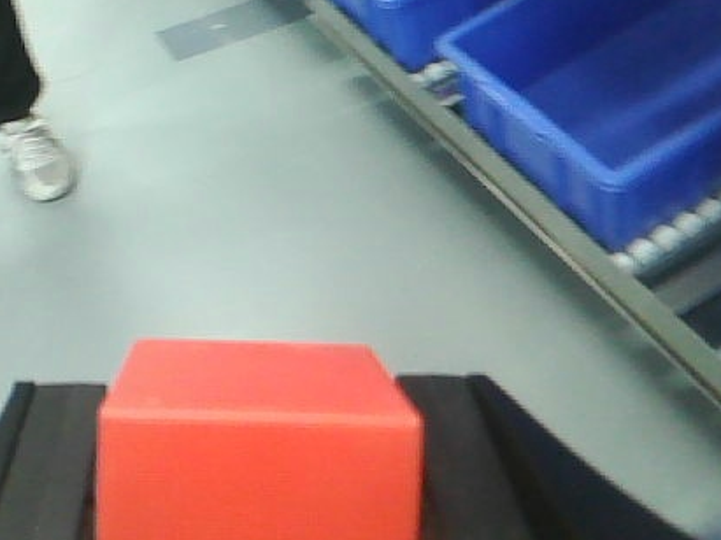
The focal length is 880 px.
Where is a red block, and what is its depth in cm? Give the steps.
Pixel: (258, 467)
Edge pixels: (97, 497), (420, 497)
Size in pixels = 420 − 97 = 323 px
Actual size ≈ 3.2 cm
Depth = focal length × actual size ÷ size in pixels = 880 × 3.2 ÷ 323 = 8.7 cm
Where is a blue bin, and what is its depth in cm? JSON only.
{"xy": [644, 72], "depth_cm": 130.5}
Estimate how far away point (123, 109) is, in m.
1.744
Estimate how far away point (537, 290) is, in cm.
129.0
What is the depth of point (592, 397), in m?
1.164
